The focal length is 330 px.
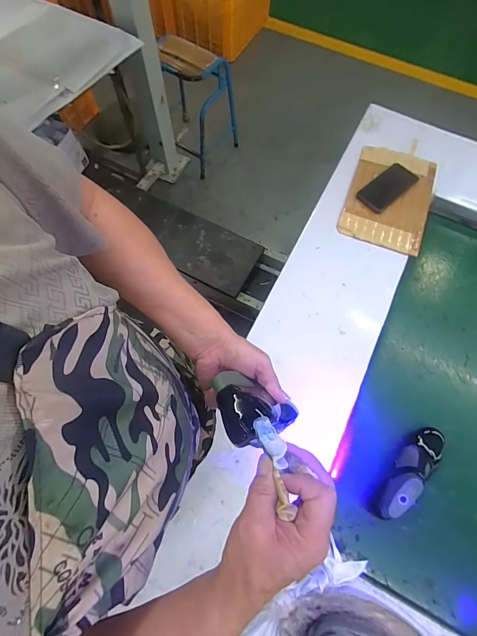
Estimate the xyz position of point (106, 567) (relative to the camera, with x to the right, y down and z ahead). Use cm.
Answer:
(-9.8, 18.4, 24.4)

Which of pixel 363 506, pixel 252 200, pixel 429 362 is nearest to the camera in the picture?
pixel 363 506

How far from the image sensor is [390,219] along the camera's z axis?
31.70 inches

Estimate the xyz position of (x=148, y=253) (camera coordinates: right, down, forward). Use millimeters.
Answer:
(-112, -80, 411)

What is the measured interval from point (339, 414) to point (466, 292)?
0.467m

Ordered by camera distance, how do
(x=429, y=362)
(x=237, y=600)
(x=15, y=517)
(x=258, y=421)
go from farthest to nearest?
(x=429, y=362)
(x=258, y=421)
(x=237, y=600)
(x=15, y=517)

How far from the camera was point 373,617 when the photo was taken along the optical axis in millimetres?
515

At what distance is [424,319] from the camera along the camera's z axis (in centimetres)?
77.0

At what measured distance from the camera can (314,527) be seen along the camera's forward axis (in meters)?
0.267

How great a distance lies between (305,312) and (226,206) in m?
1.306

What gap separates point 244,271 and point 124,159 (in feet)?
4.306

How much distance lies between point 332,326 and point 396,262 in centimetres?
23.1

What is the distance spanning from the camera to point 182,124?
2229mm

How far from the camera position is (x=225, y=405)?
1.158 ft

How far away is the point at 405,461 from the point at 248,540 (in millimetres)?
454

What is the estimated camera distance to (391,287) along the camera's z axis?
74.1 cm

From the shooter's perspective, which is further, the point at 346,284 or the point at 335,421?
the point at 346,284

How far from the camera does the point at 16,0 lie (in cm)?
139.6

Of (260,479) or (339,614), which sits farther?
(339,614)

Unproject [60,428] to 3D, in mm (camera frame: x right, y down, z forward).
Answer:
(-108, 67, 199)

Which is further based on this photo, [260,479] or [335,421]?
[335,421]

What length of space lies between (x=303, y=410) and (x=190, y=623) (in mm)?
404

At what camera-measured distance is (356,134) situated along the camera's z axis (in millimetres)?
934
